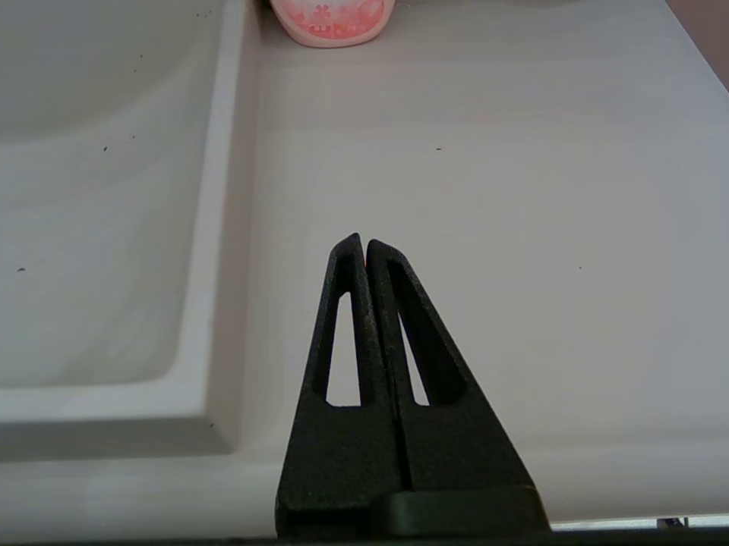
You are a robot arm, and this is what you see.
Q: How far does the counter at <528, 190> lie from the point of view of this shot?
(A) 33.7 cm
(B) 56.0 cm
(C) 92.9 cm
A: A
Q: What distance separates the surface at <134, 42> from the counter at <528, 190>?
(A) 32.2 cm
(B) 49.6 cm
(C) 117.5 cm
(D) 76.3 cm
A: A
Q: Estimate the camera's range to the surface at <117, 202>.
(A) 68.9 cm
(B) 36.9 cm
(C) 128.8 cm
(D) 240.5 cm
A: B
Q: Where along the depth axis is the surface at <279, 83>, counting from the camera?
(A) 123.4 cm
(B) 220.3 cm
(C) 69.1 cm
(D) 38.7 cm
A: D
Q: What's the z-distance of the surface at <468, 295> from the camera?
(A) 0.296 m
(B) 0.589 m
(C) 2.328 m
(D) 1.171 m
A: A
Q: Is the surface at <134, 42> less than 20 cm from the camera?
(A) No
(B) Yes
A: A
